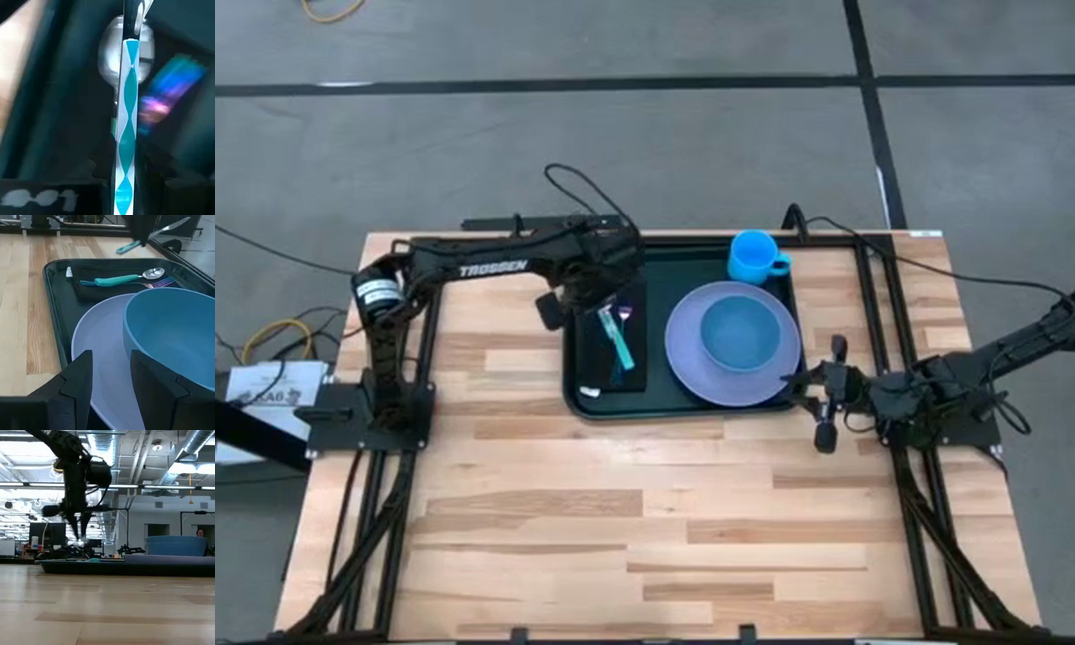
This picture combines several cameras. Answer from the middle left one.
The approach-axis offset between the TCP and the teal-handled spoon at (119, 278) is 32.8 cm.
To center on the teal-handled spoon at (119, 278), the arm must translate right.
